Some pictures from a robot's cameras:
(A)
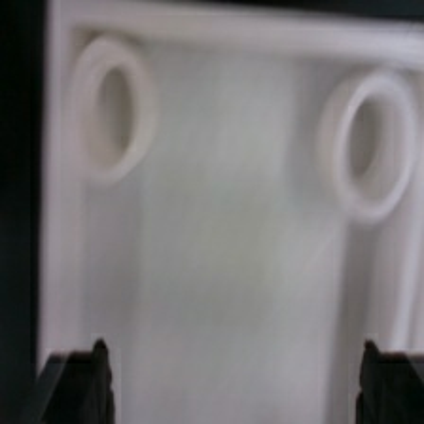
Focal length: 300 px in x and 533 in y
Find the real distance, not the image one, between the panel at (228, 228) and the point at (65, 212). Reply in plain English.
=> Measured point to point, the panel at (228, 228) and the point at (65, 212) are 8.8 cm apart.
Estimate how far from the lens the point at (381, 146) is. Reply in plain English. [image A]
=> The distance from the camera to the point at (381, 146) comes out to 15.2 cm.
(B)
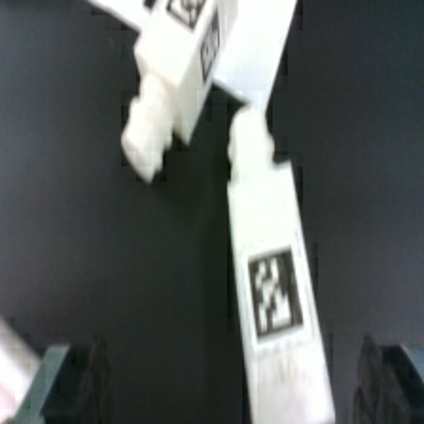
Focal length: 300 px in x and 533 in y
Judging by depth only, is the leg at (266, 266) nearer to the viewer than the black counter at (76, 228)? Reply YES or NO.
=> YES
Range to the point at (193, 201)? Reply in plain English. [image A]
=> The photo places the point at (193, 201) at a depth of 16.1 cm.
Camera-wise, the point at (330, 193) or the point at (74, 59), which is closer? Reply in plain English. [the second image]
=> Of the two, the point at (330, 193) and the point at (74, 59), the one nearest the camera is the point at (330, 193).
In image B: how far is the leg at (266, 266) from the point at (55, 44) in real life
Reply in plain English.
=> The segment joining the point at (55, 44) and the leg at (266, 266) has a length of 18.0 cm.
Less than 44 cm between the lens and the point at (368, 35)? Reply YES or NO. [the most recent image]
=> YES
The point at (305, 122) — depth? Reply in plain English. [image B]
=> The camera depth at the point at (305, 122) is 18.2 cm.
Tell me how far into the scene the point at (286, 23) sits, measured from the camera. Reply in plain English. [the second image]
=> Seen from the camera, the point at (286, 23) lies at a depth of 20.2 cm.
